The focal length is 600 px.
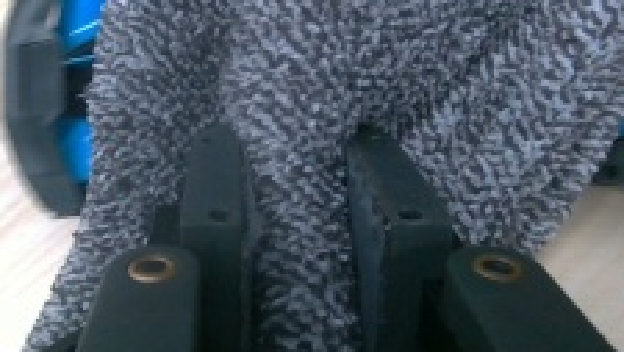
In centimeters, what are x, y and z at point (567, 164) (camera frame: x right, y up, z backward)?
(3.9, 0.2, -9.9)

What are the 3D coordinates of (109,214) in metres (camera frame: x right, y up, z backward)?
(-0.032, -0.006, -0.093)

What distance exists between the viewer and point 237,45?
0.316ft

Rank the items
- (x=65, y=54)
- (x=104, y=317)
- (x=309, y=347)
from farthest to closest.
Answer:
(x=65, y=54), (x=309, y=347), (x=104, y=317)

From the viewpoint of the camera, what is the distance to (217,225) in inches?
2.90

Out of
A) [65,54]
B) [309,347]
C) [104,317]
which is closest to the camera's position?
[104,317]

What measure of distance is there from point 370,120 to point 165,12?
37 mm

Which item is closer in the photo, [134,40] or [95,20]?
[134,40]

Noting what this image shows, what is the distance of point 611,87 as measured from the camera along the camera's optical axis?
9.8 centimetres

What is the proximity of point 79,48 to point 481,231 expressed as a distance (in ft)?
0.312

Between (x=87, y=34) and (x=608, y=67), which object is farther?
(x=87, y=34)

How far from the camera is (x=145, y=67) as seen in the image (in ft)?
0.312

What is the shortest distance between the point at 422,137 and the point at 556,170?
0.81 inches

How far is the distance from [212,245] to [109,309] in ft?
0.051

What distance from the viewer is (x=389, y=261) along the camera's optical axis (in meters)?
0.075

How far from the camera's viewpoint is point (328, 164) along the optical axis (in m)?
0.094

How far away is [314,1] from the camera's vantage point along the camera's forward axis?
0.303 ft

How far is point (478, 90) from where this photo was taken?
9.7cm

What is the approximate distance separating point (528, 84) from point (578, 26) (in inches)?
0.45

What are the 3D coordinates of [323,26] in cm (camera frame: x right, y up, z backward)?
(0.1, 2.3, -9.2)

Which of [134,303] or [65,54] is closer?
[134,303]

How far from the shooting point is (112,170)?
9.5 centimetres
